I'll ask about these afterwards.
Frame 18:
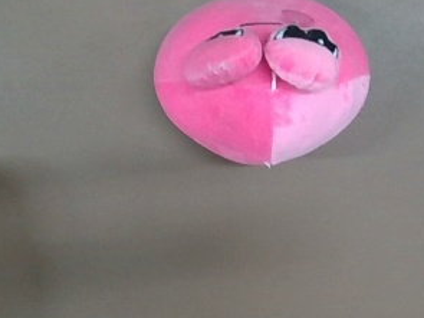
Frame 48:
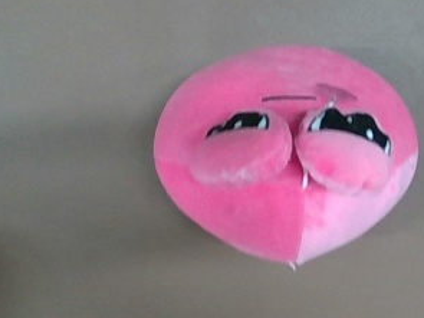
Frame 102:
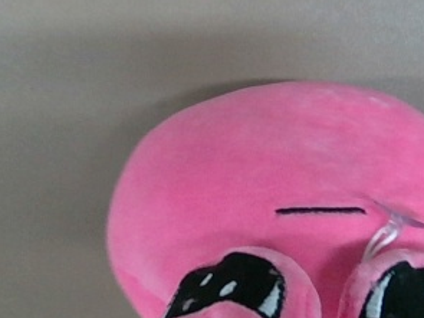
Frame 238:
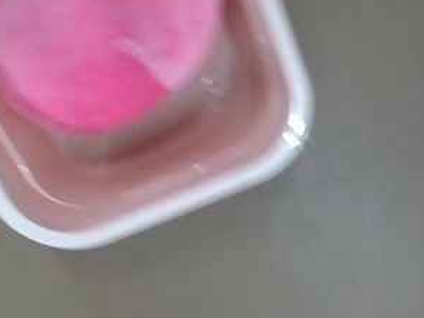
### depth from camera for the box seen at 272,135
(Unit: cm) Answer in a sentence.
In camera coordinates, the box seen at 272,135 has a depth of 40.9 centimetres.

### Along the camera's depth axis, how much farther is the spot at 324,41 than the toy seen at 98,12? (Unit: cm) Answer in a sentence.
Relative to the toy seen at 98,12, the spot at 324,41 is further back by 16.2 centimetres.

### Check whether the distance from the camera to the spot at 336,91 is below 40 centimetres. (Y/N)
N

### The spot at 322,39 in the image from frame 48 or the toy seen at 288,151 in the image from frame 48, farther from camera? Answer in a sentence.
Of the two, the spot at 322,39 in the image from frame 48 and the toy seen at 288,151 in the image from frame 48, the farther is the spot at 322,39 in the image from frame 48.

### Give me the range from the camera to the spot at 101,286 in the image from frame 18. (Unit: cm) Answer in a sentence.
The spot at 101,286 in the image from frame 18 has a depth from the camera of 62.9 centimetres.

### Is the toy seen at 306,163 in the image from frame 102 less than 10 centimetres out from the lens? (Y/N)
N

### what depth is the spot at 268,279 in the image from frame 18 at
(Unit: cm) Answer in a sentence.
The camera sees the spot at 268,279 in the image from frame 18 at a depth of 60.3 centimetres.

